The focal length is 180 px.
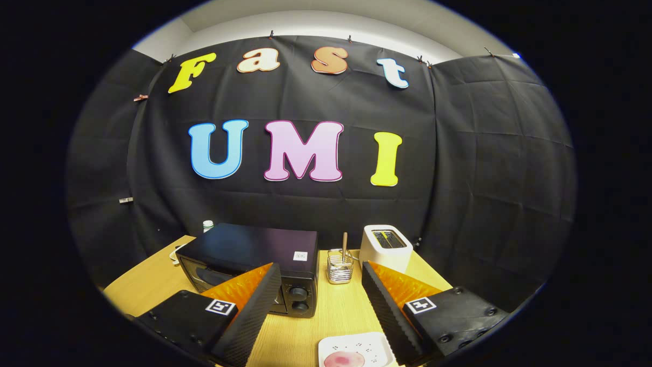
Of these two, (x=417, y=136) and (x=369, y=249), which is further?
(x=417, y=136)

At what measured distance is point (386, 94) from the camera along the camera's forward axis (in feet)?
2.78

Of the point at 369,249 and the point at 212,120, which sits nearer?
the point at 369,249

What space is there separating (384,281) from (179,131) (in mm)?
1078

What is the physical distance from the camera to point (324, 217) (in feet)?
2.82

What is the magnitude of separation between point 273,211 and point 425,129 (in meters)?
1.01

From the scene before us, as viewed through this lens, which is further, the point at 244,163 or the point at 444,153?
the point at 444,153

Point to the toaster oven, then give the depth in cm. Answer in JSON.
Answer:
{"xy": [253, 254], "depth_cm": 33.9}

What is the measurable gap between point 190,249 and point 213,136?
0.65 meters

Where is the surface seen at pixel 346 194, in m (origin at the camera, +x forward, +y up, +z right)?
(0.866, -0.062, 0.100)

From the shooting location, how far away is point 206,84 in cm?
65.6

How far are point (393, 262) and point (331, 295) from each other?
214 millimetres

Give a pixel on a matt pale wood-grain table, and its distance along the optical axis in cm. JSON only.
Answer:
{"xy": [346, 313], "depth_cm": 33.6}

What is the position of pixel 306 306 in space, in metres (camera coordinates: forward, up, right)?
(0.284, -0.295, -0.041)

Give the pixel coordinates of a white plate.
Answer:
(376, 349)

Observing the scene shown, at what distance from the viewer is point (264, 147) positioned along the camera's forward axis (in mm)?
773

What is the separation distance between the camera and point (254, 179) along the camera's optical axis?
2.565 feet

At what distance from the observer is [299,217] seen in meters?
0.84

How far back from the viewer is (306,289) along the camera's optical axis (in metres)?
0.28

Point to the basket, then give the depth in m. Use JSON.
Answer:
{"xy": [340, 268], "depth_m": 0.505}

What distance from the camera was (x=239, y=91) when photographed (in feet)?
2.32
